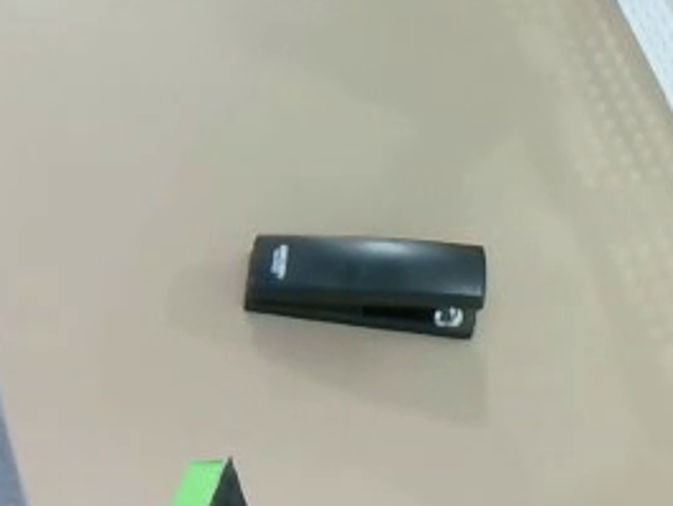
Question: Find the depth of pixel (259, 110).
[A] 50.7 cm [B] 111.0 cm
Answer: [A] 50.7 cm

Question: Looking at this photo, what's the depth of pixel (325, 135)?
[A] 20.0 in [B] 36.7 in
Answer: [A] 20.0 in

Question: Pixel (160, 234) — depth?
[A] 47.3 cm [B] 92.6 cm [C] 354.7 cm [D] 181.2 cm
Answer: [A] 47.3 cm

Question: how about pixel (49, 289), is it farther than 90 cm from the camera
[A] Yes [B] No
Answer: [B] No

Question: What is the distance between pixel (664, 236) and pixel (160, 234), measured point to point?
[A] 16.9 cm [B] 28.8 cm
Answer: [B] 28.8 cm

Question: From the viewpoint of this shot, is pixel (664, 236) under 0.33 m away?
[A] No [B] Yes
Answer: [A] No

